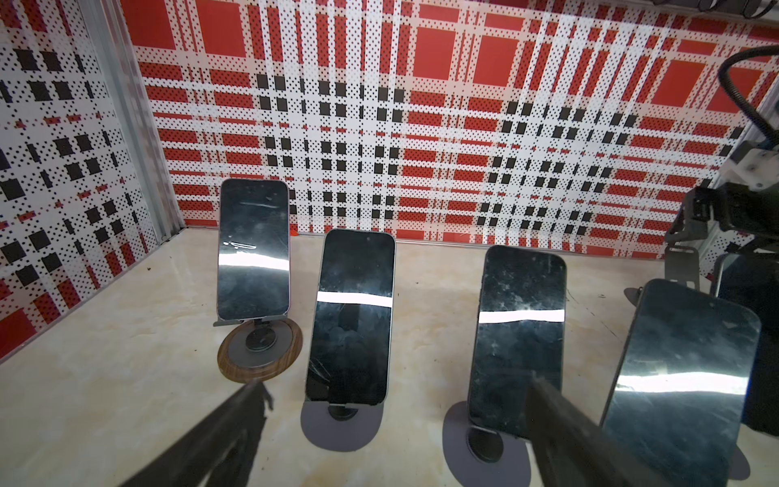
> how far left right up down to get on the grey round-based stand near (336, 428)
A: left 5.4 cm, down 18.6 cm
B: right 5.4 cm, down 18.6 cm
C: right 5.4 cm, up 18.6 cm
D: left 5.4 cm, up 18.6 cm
A
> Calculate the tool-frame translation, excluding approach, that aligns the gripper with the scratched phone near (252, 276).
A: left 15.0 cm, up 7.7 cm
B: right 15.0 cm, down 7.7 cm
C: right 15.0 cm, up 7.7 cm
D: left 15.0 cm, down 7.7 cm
D
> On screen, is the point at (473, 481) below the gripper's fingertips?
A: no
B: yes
B
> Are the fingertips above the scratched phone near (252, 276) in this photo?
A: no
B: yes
A
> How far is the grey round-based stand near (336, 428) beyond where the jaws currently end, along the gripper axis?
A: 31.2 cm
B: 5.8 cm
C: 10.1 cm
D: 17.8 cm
C
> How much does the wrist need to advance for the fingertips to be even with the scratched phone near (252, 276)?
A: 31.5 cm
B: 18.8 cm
B
